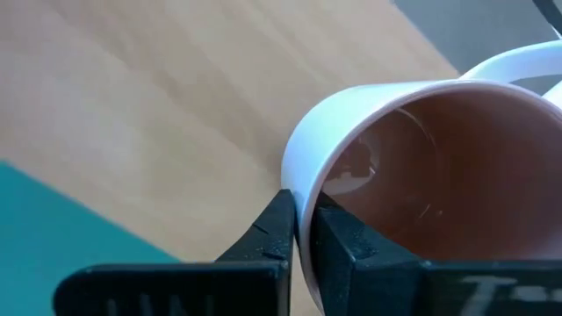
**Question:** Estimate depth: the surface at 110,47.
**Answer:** The range from the camera to the surface at 110,47 is 14.5 cm.

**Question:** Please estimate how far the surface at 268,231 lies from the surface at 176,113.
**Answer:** The vector from the surface at 268,231 to the surface at 176,113 has a length of 11.1 cm.

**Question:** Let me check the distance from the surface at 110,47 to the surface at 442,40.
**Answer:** The surface at 110,47 and the surface at 442,40 are 19.5 cm apart.

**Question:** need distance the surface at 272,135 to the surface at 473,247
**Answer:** Taking depth into account, the surface at 272,135 and the surface at 473,247 are 11.4 cm apart.

